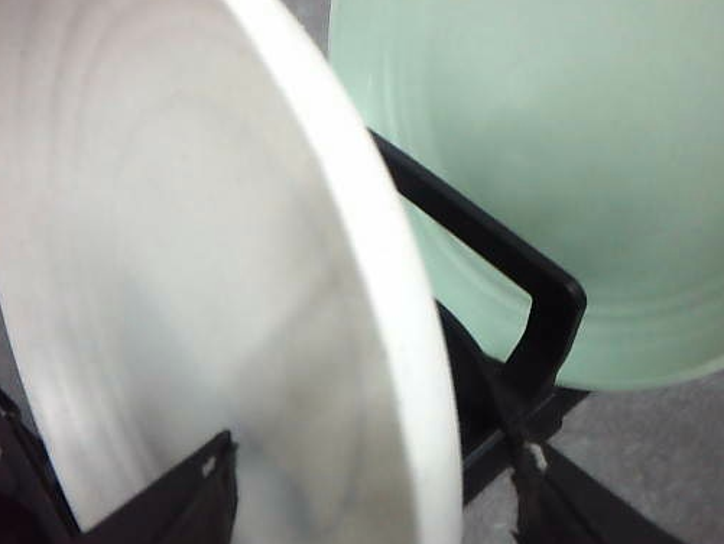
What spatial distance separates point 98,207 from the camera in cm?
21.0

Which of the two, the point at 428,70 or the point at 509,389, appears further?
the point at 428,70

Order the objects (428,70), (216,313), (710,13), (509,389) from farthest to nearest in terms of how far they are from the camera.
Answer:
(428,70), (509,389), (710,13), (216,313)

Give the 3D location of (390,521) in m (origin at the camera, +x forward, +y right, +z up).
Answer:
(0.123, 0.005, -0.047)

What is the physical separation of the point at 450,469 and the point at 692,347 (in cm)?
14.2

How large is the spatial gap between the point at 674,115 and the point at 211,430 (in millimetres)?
169

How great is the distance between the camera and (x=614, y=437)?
247 millimetres

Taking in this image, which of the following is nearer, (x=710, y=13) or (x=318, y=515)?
(x=318, y=515)

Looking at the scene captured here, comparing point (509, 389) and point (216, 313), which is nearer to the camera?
point (216, 313)

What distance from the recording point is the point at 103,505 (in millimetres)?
220

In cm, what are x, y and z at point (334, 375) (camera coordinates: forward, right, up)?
(13.5, -0.6, -2.1)

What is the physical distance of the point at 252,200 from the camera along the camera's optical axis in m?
0.146

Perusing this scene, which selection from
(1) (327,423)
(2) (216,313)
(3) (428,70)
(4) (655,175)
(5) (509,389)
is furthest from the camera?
(3) (428,70)

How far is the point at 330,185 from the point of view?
82mm

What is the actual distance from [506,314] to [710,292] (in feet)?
0.231

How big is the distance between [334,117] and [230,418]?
110mm

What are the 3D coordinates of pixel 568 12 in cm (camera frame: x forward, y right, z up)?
(22.6, 7.0, 8.8)

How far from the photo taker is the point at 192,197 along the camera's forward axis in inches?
6.55

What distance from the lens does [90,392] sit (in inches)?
9.45

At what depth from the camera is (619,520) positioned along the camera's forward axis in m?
0.091

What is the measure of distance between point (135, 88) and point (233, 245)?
52mm

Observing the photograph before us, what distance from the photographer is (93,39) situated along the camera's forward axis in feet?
0.580

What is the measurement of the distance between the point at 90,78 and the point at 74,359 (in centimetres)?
10.7
